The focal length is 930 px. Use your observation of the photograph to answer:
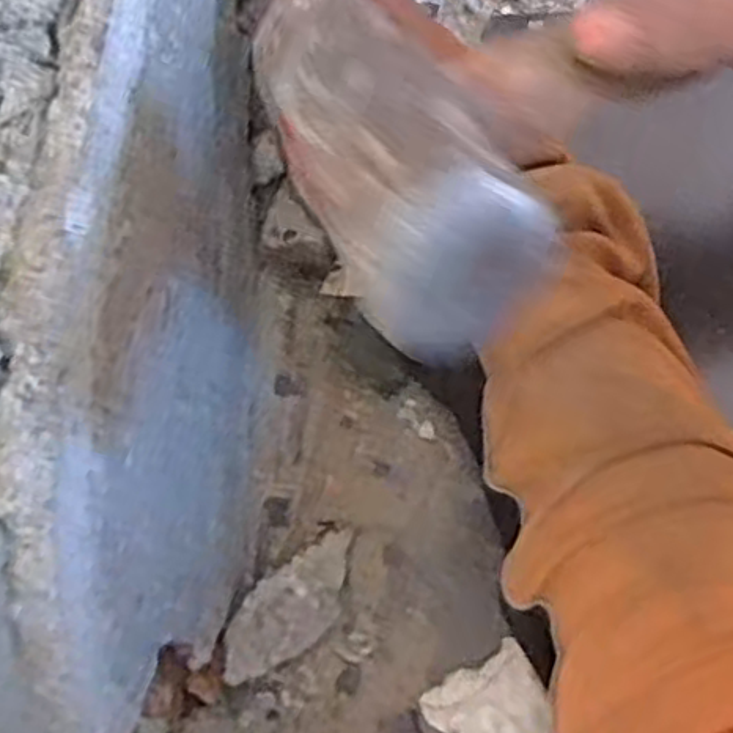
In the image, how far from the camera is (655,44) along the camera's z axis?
0.598 ft

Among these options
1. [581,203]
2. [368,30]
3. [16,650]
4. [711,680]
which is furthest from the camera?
[581,203]

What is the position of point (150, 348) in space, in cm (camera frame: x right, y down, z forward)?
(-6.0, -0.7, 28.0)

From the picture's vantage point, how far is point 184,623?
0.317m

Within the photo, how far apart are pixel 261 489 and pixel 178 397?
0.096 meters

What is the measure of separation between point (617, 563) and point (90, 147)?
0.194 metres

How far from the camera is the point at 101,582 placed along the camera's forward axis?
0.815ft

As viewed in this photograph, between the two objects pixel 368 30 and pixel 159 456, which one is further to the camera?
pixel 159 456

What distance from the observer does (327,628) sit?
36.6 centimetres

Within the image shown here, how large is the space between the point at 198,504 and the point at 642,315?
163 millimetres

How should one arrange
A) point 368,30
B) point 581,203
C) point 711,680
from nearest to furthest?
point 368,30
point 711,680
point 581,203

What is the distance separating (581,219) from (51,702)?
0.705 ft

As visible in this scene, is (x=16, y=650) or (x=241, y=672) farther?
(x=241, y=672)

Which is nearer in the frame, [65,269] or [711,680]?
[65,269]

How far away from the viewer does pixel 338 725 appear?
14.57 inches

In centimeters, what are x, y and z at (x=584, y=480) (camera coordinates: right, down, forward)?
(7.1, 3.6, 30.3)

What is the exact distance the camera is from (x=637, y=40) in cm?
18.3

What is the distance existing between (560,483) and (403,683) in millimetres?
111

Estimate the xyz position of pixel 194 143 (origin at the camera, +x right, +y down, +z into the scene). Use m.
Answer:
(-0.057, -0.076, 0.319)

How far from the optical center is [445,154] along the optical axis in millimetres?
169

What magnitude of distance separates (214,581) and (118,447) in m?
0.101

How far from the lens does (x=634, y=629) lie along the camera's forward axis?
0.288 m

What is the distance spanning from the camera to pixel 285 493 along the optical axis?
0.387 metres
